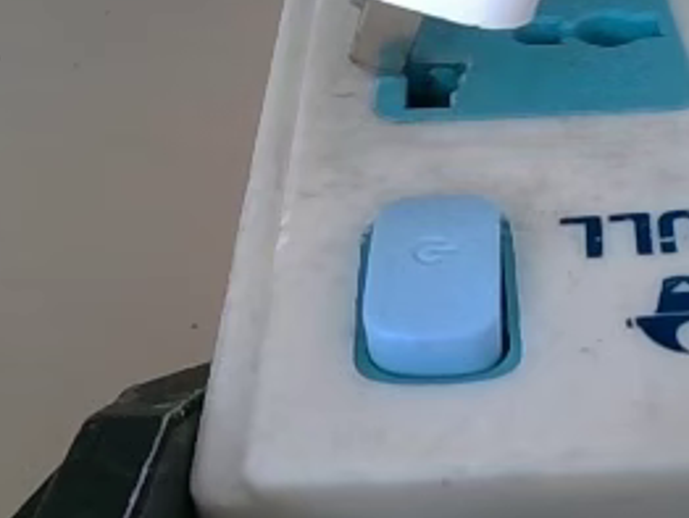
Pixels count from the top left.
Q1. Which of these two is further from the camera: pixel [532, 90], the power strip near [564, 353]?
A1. pixel [532, 90]

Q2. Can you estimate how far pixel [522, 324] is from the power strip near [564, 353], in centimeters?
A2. approx. 0.4cm

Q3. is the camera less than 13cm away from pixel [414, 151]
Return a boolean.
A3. true

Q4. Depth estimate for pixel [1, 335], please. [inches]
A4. approx. 5.2in

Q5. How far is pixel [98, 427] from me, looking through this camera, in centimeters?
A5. approx. 7.9cm

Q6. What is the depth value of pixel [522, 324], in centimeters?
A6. approx. 8.0cm

